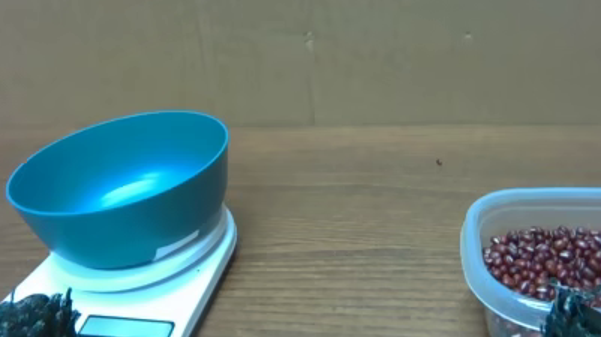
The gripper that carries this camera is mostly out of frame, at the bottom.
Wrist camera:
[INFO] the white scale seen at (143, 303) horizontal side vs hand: left
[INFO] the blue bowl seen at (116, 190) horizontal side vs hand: left
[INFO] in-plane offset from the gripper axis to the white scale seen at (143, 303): 4.7in to the left, 6.8in down
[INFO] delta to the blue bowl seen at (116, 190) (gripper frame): 7.0in to the left, 6.0in down, 12.2in forward
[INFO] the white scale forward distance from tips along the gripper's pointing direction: 7.5in
